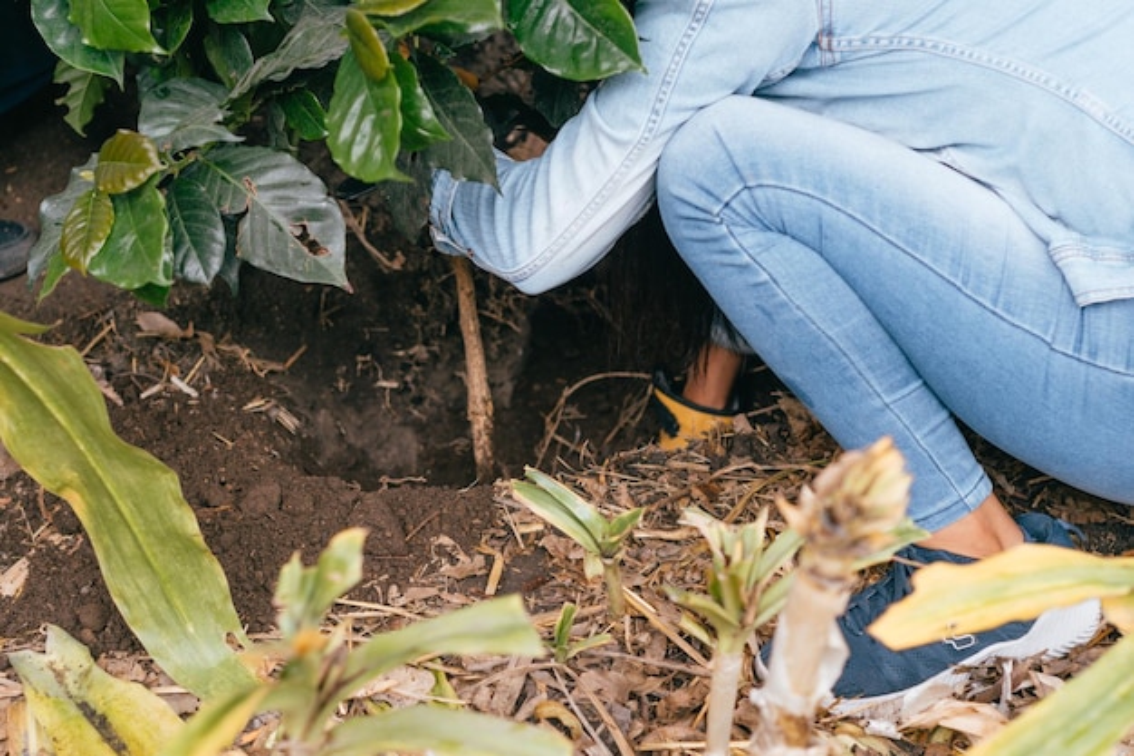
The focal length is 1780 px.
Does the dry brown leaf @ (x=959, y=718) or the wooden stick sit farther from the camera? Use a full sentence.
As for the dry brown leaf @ (x=959, y=718) and the wooden stick, the farther away is the wooden stick.

Would the wooden stick make it through a 0.01m-wide passage?
No

What distance is the glossy green leaf @ (x=276, y=213) from the camera at, in m? A rough figure will do. Use a full sentence.
The scene depth at the glossy green leaf @ (x=276, y=213) is 1.4m.

Where along the depth axis is the shoe @ (x=944, y=657), counting from the camera, in m? A rough figure will do. Use a full sentence.
The z-distance from the camera to the shoe @ (x=944, y=657) is 1.4m.

How wide is the shoe @ (x=944, y=657), for grasping purposes, in m? A rough figure will do. Use a full sentence.
The width of the shoe @ (x=944, y=657) is 0.1m.

